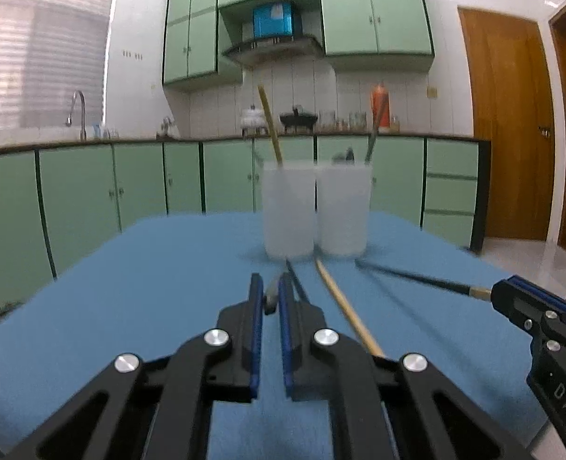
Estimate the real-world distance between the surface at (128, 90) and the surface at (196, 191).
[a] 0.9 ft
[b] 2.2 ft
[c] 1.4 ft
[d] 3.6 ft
d
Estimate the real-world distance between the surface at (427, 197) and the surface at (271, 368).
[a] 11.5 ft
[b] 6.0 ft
b
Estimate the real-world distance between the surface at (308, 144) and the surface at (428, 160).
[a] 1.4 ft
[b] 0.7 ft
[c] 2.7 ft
c
